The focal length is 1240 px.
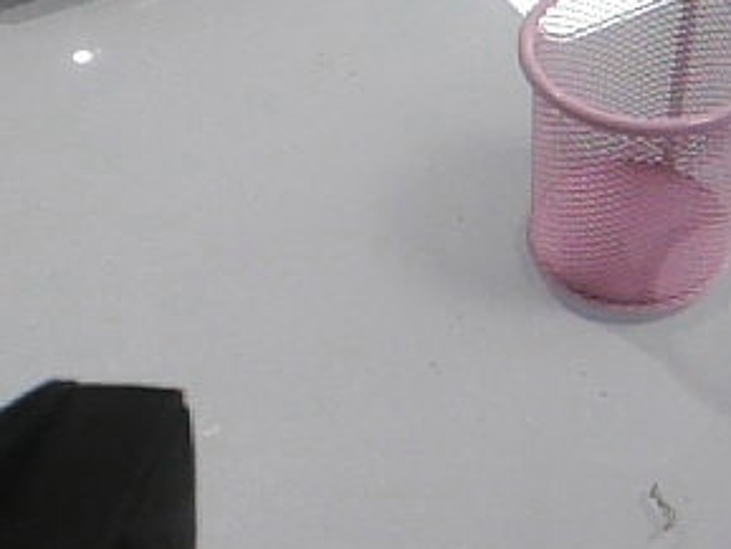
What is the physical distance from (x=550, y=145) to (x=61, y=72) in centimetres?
26.1

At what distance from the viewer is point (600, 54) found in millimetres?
453

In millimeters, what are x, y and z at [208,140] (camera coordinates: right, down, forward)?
(-67, -58, 543)

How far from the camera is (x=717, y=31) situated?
43.2 cm

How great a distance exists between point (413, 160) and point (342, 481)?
156 mm

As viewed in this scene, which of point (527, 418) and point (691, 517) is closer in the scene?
point (691, 517)

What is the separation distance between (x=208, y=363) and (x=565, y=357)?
0.424 ft

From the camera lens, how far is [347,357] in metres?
0.46

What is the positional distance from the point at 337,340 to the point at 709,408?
0.14 metres

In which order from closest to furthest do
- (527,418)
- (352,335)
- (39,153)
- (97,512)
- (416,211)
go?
(97,512) → (527,418) → (352,335) → (416,211) → (39,153)

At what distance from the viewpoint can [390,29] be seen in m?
0.58

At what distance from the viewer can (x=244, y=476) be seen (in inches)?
16.92

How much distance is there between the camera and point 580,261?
448 millimetres

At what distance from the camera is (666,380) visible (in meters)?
0.44

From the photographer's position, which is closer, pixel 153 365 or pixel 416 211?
pixel 153 365

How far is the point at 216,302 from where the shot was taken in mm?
482

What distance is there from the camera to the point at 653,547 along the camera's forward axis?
15.58 inches

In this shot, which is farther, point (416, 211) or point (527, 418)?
point (416, 211)

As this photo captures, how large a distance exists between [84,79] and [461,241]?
0.20 meters

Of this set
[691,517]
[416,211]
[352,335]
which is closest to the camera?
[691,517]

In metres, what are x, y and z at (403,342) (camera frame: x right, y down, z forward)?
(0.014, 0.025, 0.460)

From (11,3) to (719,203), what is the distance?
368mm

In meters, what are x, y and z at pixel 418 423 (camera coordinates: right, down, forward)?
(0.019, 0.052, 0.436)
